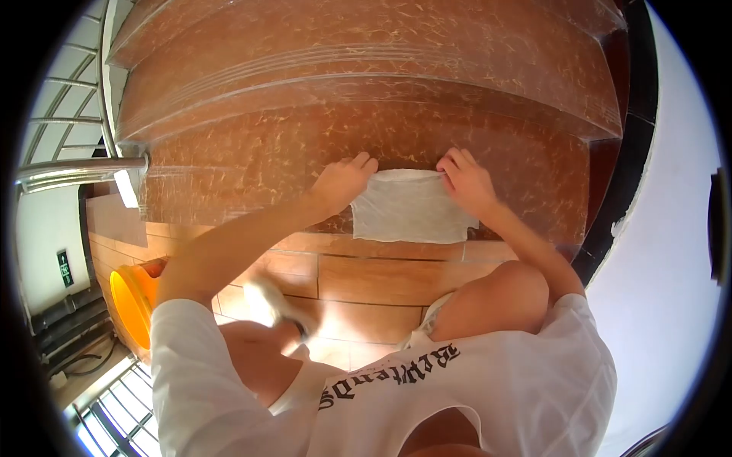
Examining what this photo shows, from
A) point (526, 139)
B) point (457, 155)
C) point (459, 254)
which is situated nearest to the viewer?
point (457, 155)

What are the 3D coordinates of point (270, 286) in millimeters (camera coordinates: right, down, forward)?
(-350, 206, 742)

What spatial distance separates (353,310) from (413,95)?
657mm

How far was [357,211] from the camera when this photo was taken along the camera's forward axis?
0.524 m

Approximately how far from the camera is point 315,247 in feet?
2.362

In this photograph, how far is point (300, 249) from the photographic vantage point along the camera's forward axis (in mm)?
725

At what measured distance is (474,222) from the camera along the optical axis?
1.653ft

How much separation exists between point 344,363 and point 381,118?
2.762ft

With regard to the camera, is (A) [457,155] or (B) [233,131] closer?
(A) [457,155]

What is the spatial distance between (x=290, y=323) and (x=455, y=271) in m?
0.533

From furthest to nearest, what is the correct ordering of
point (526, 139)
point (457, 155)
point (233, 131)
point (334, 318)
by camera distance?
point (334, 318), point (233, 131), point (526, 139), point (457, 155)

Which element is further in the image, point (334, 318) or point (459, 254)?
point (334, 318)

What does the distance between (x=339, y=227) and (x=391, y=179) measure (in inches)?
6.52

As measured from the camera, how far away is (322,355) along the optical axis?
0.811 metres

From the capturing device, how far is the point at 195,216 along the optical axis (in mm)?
579

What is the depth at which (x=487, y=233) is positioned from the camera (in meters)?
0.509

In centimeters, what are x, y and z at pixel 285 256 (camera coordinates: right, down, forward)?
(-28.0, 9.6, 73.1)

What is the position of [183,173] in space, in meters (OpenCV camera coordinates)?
(-0.600, -0.174, 0.559)

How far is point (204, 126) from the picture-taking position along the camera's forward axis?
519 millimetres

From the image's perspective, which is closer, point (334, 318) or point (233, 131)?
point (233, 131)

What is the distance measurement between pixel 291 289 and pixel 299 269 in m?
0.077

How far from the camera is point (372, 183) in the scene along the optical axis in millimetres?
500

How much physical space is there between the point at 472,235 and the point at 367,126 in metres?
0.353
